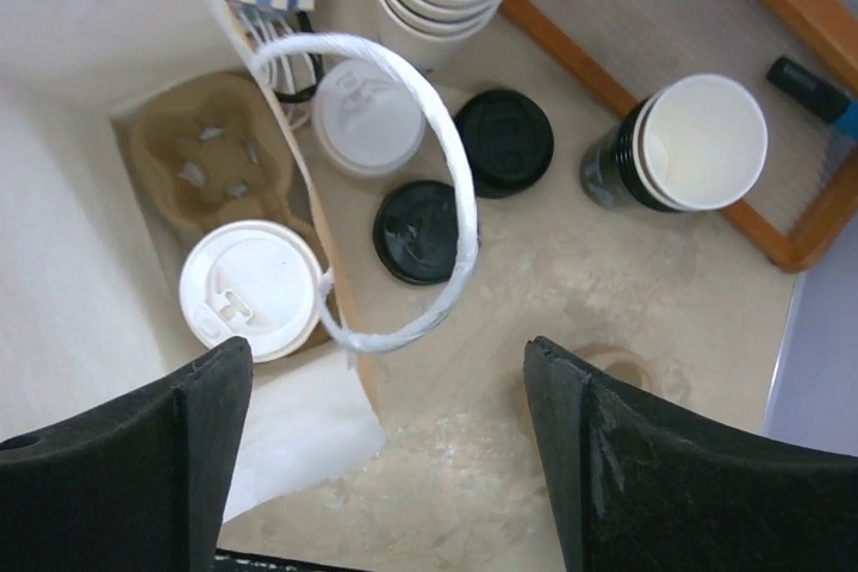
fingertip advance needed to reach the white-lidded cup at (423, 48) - 0.277 m
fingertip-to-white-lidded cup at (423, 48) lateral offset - 0.023 m right
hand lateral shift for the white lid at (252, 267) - 0.085 m left
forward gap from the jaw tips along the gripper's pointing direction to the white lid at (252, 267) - 0.130 m
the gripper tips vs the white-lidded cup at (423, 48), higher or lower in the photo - lower
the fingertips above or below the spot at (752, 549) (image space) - above
